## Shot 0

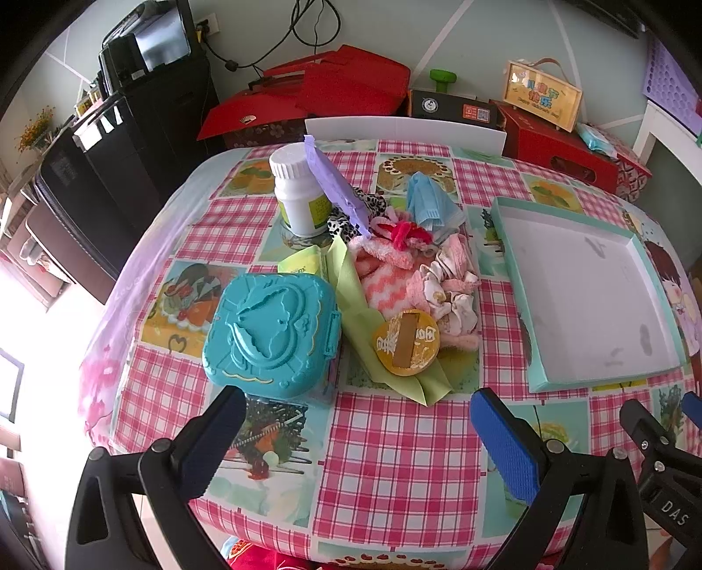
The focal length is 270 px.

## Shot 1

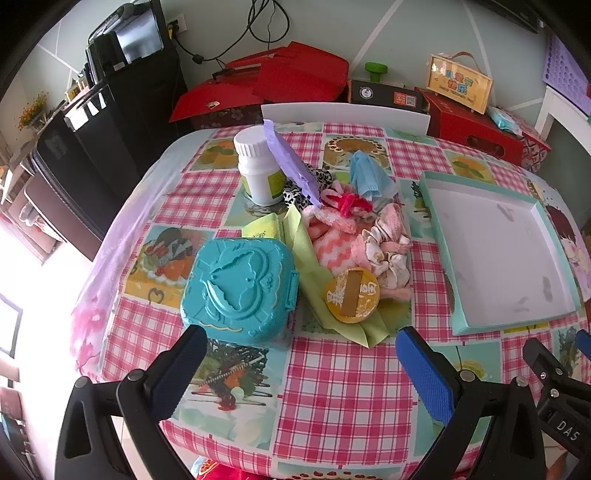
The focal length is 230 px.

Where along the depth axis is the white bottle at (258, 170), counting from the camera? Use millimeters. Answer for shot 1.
about 253 millimeters

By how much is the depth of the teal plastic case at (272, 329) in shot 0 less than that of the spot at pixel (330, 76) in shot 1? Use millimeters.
252 millimeters

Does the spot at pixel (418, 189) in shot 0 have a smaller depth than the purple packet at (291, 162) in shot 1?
no

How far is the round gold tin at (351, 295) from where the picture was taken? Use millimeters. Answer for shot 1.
about 195 millimeters

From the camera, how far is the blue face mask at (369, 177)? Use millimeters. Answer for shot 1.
about 238 millimeters

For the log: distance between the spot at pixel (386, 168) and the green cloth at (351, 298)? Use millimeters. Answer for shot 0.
about 256 millimeters

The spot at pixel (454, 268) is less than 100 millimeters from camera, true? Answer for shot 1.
no

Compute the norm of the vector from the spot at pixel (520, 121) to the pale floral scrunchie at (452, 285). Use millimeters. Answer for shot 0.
about 549 millimeters

